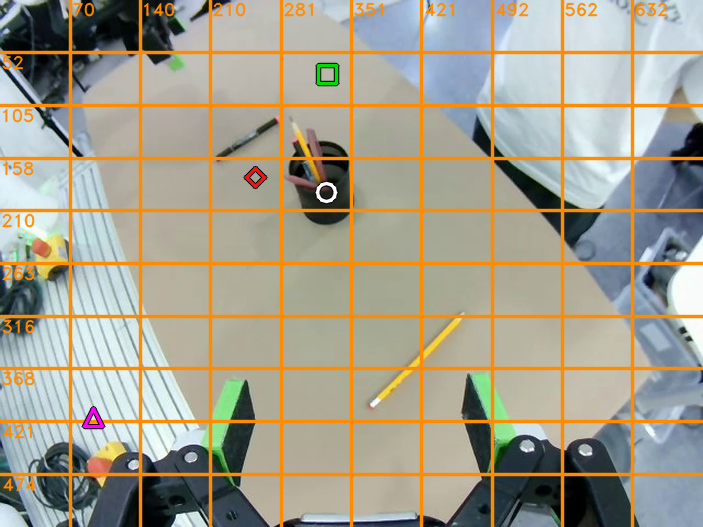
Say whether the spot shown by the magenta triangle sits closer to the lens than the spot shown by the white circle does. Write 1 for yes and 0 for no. 0
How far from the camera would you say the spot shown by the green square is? 709 millimetres
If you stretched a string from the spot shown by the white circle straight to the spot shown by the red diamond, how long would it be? 182 millimetres
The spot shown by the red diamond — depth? 638 millimetres
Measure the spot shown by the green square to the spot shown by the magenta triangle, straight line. 831 millimetres
